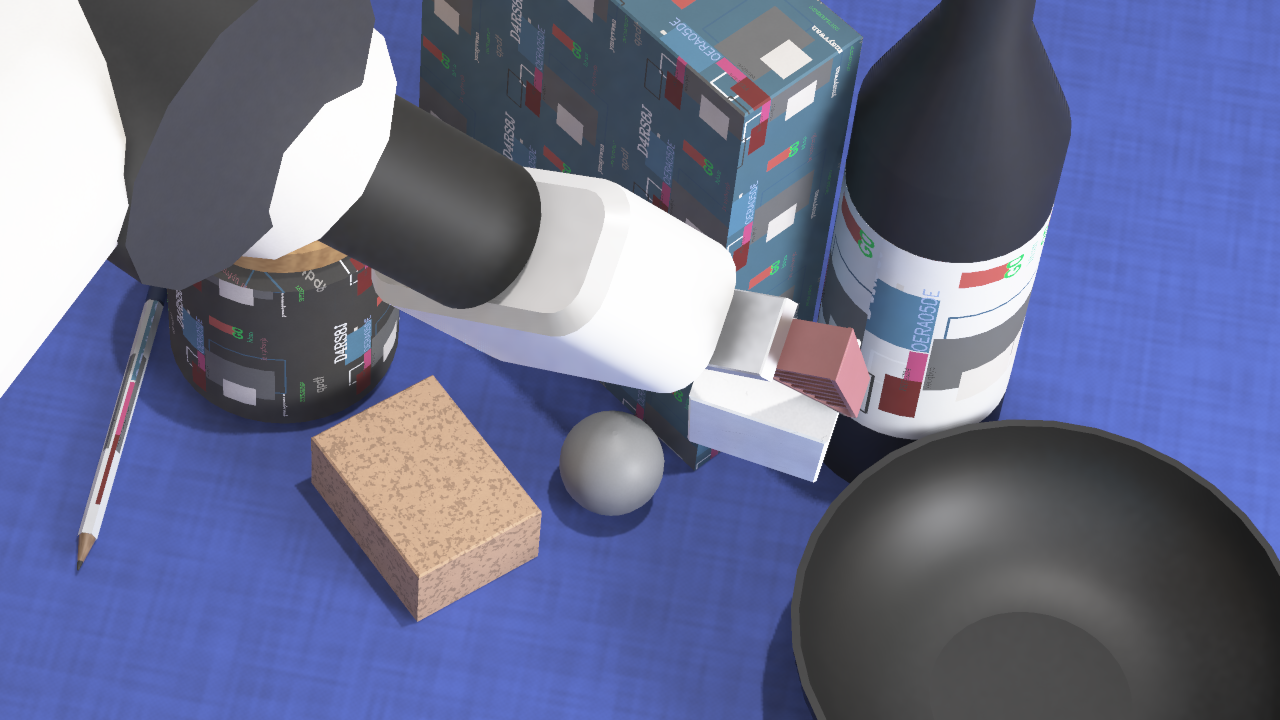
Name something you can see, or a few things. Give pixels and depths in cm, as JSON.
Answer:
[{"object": "box", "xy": [425, 497], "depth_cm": 138.8}, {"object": "pencil", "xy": [120, 421], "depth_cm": 142.9}]

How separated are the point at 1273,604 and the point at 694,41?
307 mm

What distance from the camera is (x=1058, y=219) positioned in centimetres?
152.7

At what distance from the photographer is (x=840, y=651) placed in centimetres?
137.7

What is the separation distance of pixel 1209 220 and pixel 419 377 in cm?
33.4

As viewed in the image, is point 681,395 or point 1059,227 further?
point 1059,227

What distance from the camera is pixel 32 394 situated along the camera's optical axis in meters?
1.44

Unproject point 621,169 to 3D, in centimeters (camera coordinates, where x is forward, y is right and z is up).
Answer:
(135.5, -0.7, 6.9)

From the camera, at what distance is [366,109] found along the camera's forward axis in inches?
36.93

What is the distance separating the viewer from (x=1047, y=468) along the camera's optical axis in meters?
1.42

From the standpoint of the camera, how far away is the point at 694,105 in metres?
1.29

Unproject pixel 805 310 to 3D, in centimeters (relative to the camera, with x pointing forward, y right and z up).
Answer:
(141.5, 6.3, 1.9)

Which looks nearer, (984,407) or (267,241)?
(267,241)

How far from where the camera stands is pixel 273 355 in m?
1.40

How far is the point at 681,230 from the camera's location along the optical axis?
1.02 m

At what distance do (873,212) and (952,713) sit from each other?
0.20 m

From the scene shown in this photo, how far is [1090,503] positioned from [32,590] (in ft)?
1.31

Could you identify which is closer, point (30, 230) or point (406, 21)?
point (30, 230)
